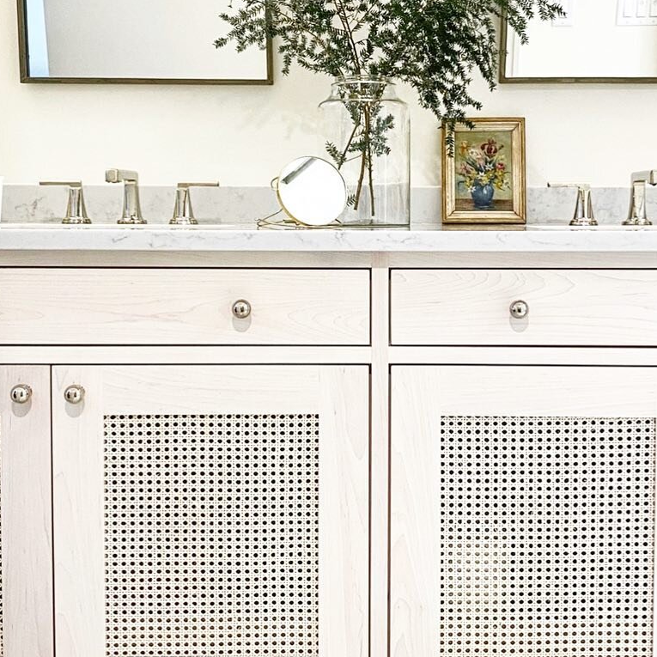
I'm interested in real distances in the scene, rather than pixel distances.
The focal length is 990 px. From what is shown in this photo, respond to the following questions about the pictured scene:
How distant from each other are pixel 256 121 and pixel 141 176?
267mm

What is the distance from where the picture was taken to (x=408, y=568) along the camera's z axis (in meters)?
1.51

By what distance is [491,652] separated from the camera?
1516 mm

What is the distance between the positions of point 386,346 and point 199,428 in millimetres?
315

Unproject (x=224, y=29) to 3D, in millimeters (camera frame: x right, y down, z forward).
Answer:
(-212, -613, 2048)

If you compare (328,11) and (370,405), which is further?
(328,11)

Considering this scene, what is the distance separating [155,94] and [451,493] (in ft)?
3.56

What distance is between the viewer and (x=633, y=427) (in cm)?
149

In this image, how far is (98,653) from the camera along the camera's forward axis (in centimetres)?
155

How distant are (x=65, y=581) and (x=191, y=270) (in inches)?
20.5

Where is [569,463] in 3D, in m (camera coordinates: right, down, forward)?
(0.37, 0.21, 1.50)

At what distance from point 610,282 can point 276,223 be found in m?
0.61

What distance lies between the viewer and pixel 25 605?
155 cm

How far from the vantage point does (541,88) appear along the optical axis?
6.71ft

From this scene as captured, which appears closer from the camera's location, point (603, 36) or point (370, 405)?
point (370, 405)

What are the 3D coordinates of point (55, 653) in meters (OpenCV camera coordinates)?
(-0.43, 0.51, 1.55)

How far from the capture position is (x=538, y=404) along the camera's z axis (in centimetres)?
149

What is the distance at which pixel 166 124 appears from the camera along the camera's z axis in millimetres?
2085

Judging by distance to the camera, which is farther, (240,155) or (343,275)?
(240,155)

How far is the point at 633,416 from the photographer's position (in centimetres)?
149

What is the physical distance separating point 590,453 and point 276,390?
492 mm
